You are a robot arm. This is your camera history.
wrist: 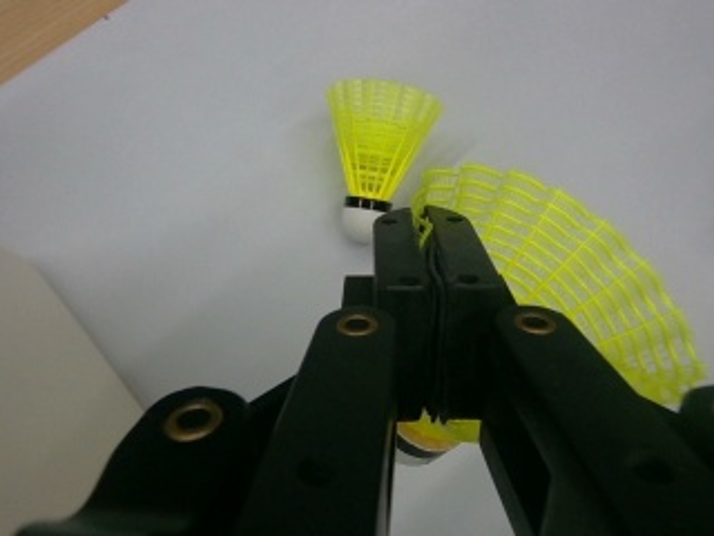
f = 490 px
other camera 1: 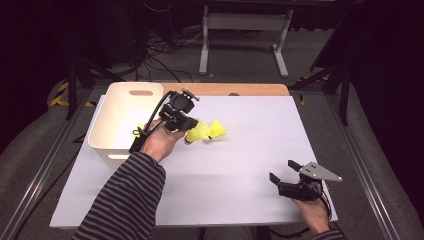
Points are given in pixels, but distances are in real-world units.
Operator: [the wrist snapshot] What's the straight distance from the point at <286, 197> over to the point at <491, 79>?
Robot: Approximately 15.2 cm
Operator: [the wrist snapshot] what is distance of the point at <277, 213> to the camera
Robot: Approximately 28.7 cm
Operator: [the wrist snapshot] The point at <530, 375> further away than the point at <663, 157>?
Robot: No
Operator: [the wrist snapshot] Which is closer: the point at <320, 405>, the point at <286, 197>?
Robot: The point at <320, 405>
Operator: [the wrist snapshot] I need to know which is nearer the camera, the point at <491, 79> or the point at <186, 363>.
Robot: The point at <186, 363>
